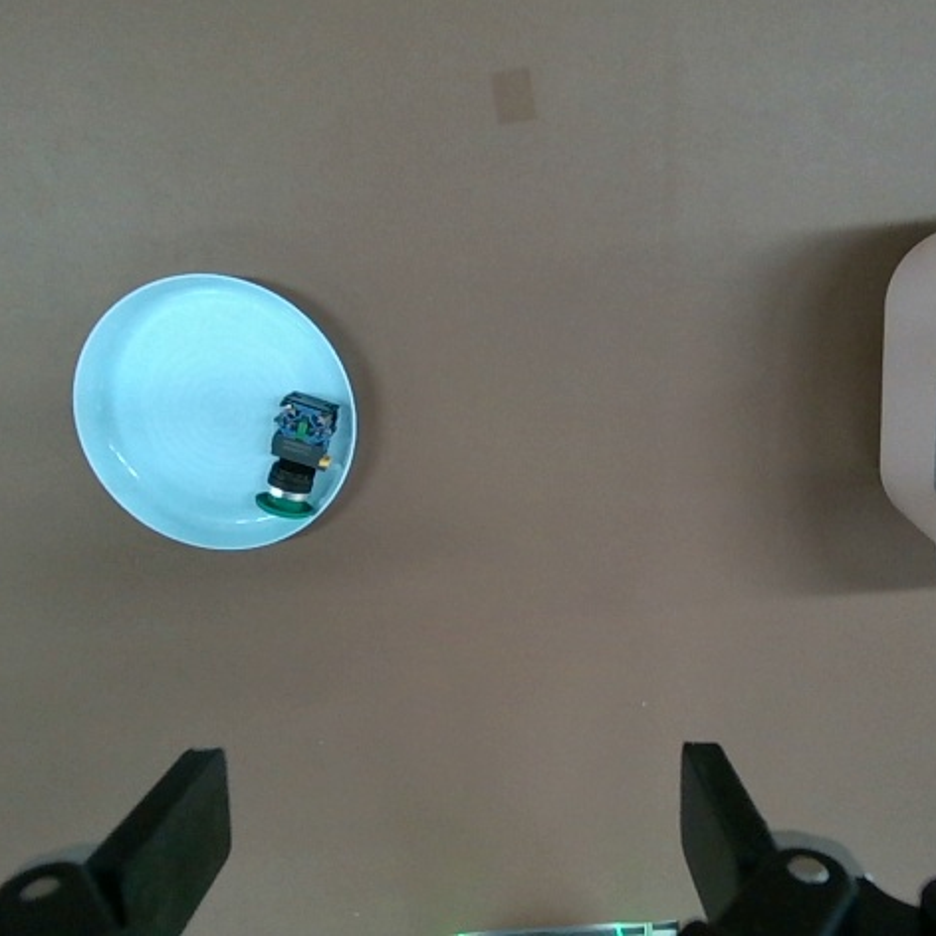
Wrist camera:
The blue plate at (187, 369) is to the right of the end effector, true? No.
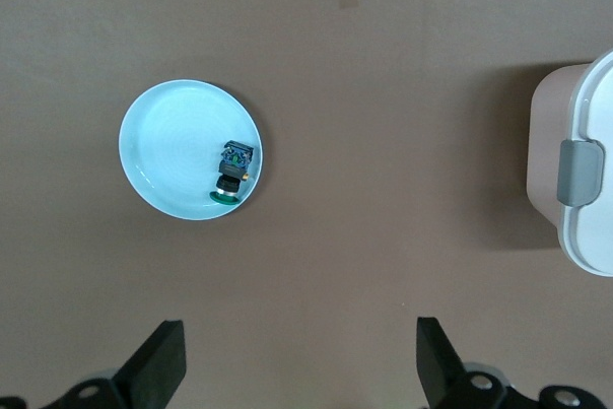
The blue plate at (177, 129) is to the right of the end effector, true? No.
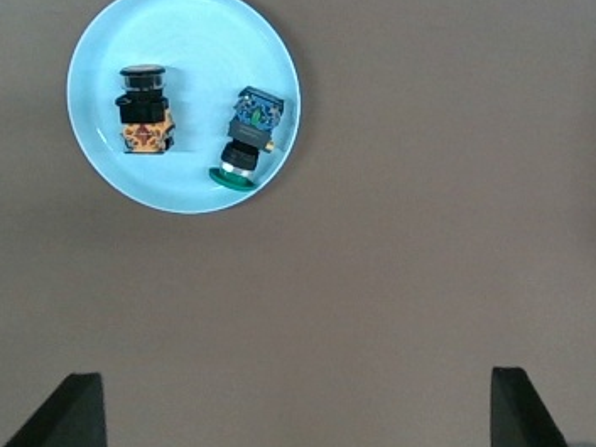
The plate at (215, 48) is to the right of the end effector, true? No.
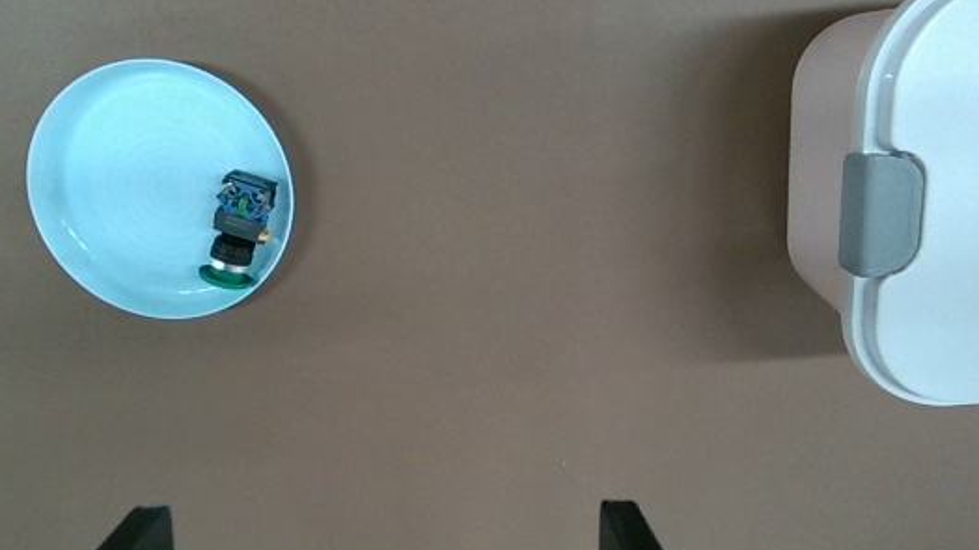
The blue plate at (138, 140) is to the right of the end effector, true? No.
